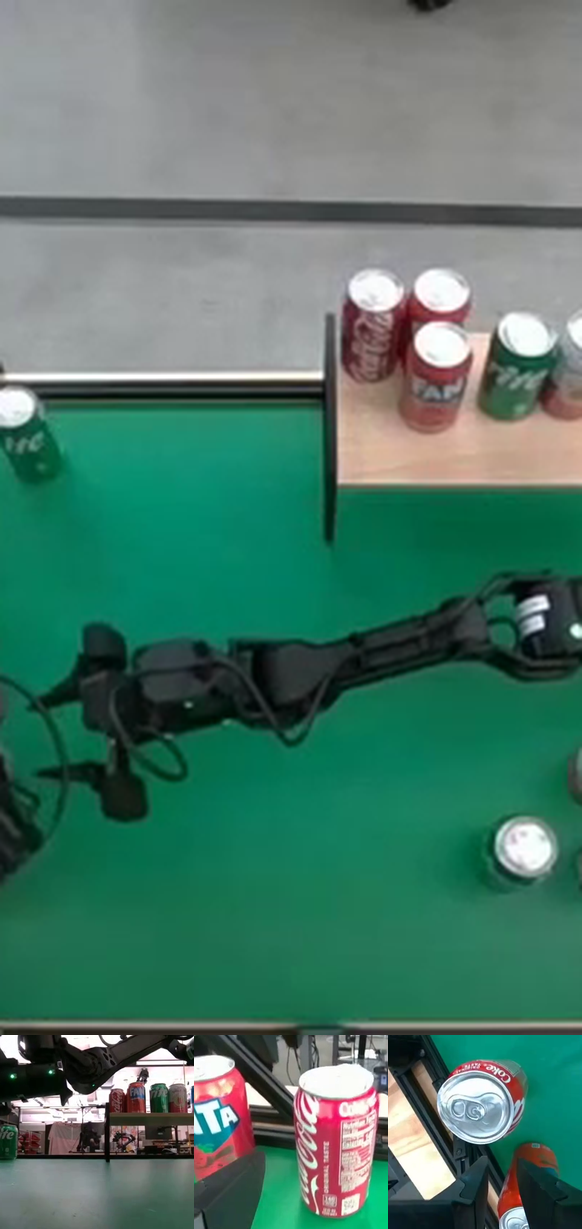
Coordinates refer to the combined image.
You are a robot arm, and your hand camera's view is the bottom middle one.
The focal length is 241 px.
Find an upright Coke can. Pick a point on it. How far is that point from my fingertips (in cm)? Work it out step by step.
Where the fingertips would meet: at (339, 1161), depth ~ 10.9 cm
Upright Coke can: at (335, 1140), depth ~ 16.5 cm
Ahead = object depth - fingertip depth = 16.5 - 10.9 = 5.6 cm
Right of the fingertips ~ 0.3 cm
Down from the fingertips ~ -0.5 cm
Total distance = sqrt(ahead**2 + right**2 + down**2) = sqrt(5.6**2 + 0.3**2 + (-0.5)**2) = 5.6 cm
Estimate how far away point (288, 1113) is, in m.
0.272
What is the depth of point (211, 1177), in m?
0.076
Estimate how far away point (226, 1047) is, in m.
0.246
